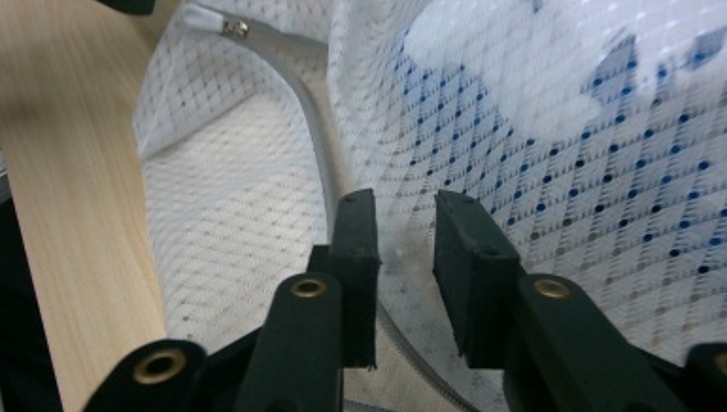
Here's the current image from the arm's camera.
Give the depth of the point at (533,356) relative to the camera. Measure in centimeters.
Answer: 6.1 centimeters
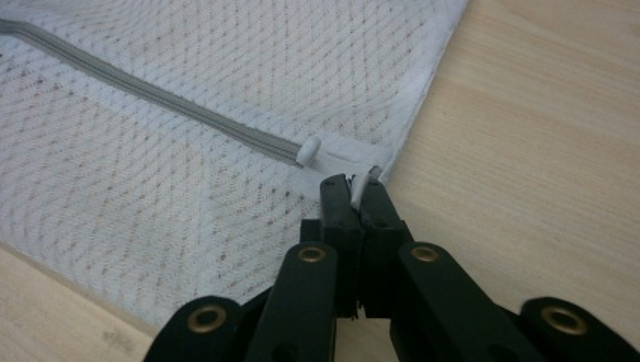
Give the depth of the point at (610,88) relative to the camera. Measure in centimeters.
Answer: 14.4 centimeters
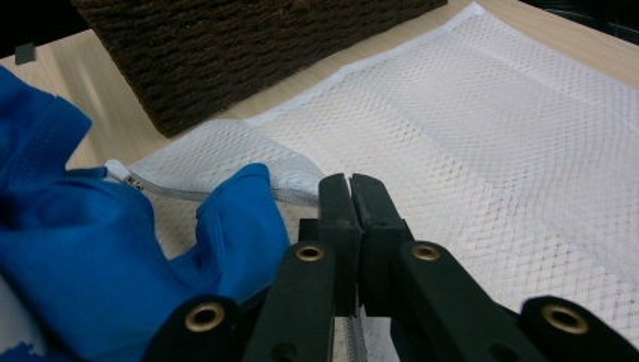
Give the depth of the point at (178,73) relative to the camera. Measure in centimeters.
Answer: 26.5 centimeters
